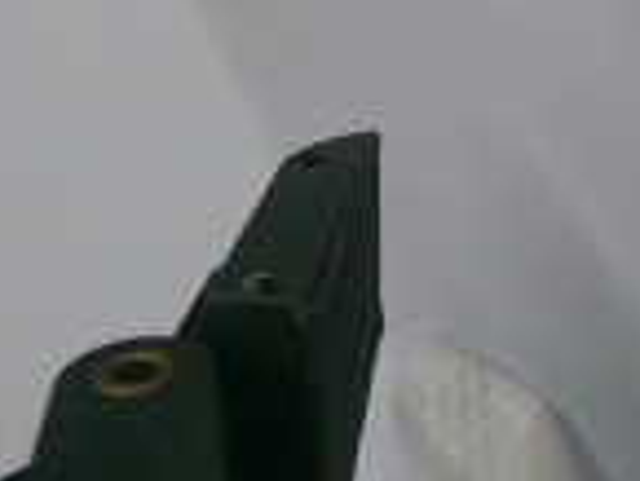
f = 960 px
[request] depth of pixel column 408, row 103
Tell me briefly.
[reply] It's roughly 201 millimeters from the lens.
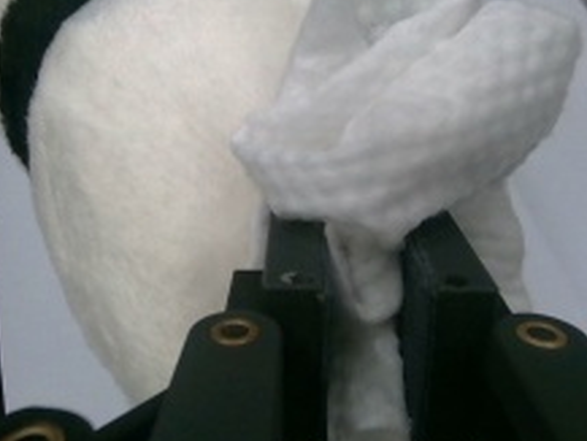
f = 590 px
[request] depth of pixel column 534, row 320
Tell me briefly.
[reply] It's roughly 72 millimeters from the lens.
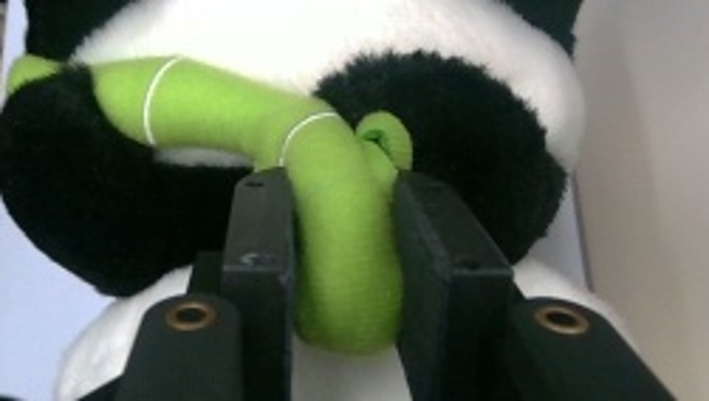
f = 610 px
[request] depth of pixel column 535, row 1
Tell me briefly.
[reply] It's roughly 152 millimeters from the lens.
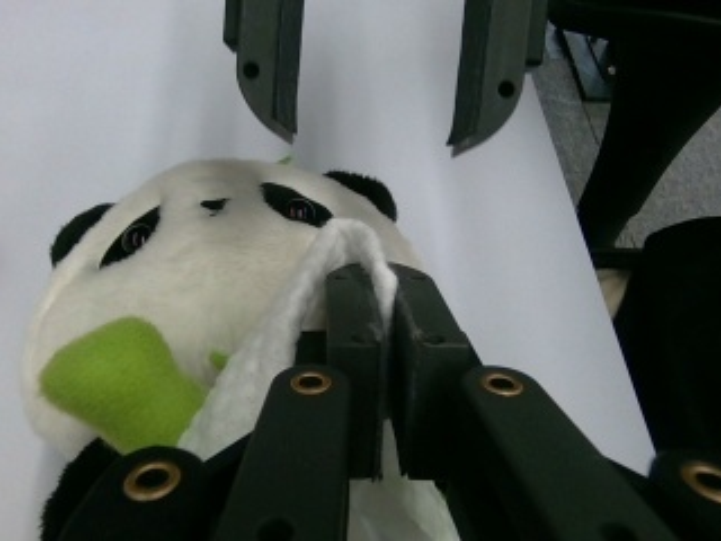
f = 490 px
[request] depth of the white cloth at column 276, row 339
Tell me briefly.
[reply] It's roughly 92 millimeters from the lens.
